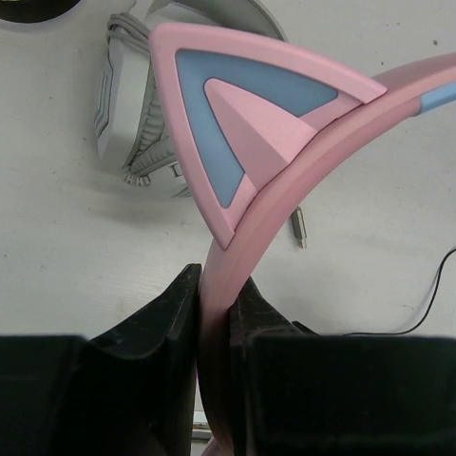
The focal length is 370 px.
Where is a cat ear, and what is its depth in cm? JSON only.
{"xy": [248, 99], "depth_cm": 8.2}
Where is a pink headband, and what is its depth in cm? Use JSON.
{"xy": [281, 142], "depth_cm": 8.5}
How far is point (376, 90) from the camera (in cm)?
8.1
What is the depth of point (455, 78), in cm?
8.0
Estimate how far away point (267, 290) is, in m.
0.42
